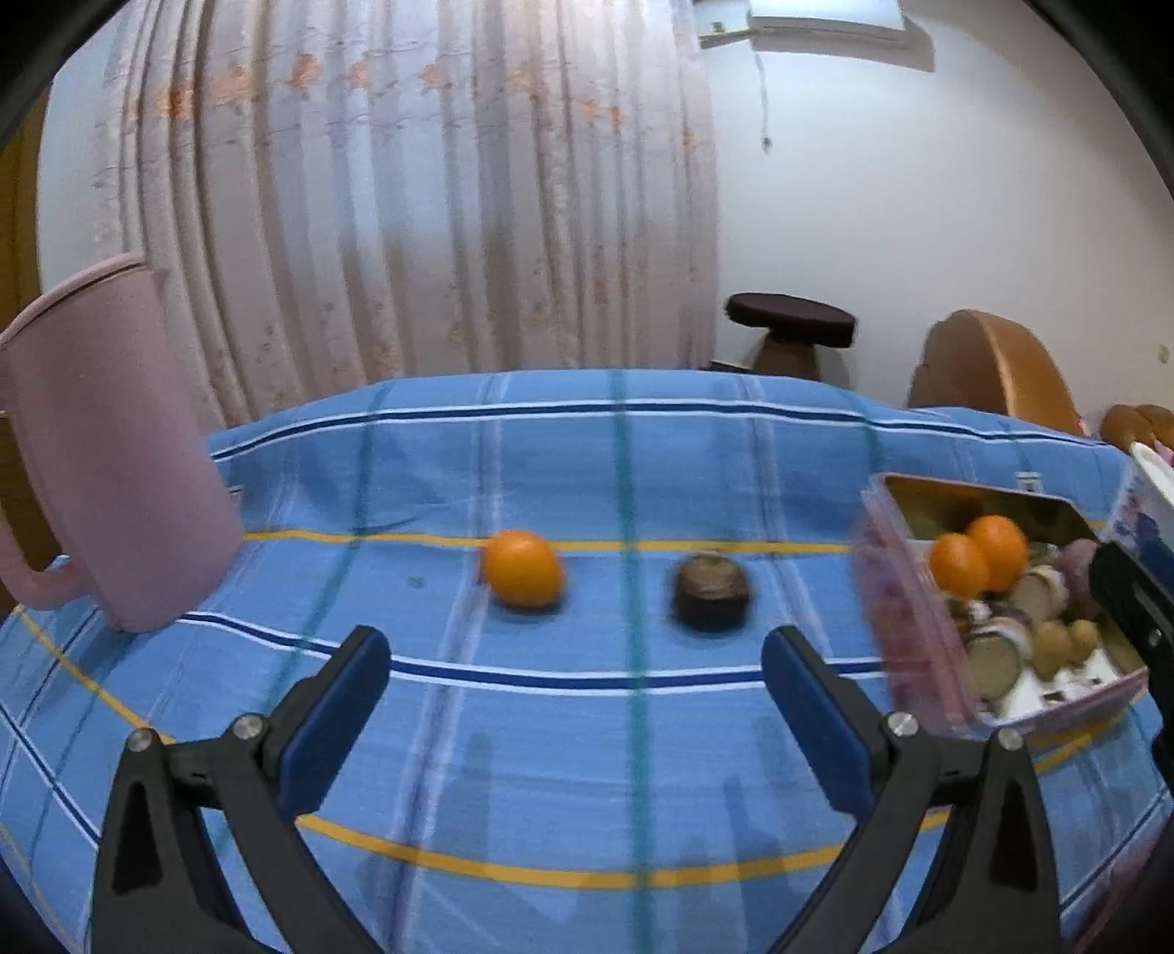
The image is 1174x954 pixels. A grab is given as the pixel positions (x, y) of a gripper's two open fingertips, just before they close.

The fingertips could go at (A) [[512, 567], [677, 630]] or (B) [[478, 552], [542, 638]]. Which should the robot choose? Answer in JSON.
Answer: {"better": "B", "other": "finger_hits_object"}

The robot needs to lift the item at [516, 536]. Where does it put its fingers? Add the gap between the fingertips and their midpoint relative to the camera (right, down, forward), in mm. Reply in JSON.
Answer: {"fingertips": [[455, 557], [610, 611]], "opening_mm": 84, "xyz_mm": [-22, 38, 205]}

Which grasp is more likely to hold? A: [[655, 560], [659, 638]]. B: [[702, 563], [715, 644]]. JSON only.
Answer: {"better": "B", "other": "slips"}

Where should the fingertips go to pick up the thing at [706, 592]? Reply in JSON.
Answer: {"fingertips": [[625, 600], [786, 593]]}

